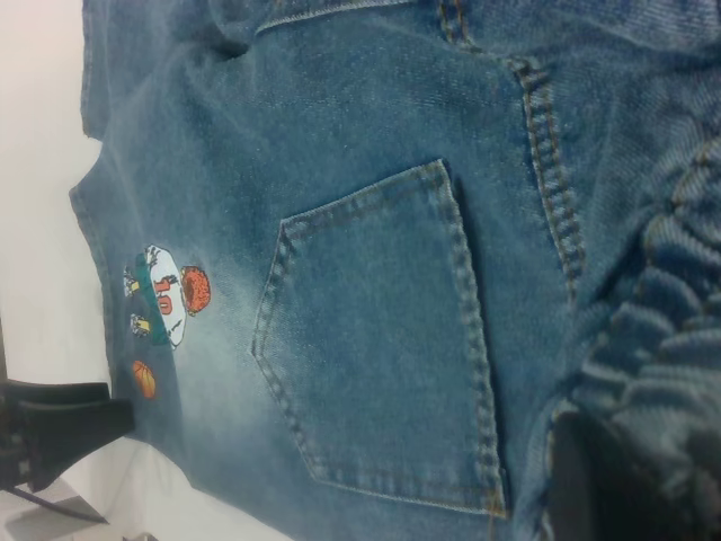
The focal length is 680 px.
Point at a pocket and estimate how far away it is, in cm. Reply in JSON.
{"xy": [368, 348], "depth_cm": 25.7}
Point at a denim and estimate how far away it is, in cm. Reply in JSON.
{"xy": [436, 213], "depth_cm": 22.3}
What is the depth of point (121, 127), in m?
0.409
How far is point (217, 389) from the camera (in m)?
0.356
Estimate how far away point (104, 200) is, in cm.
48.1
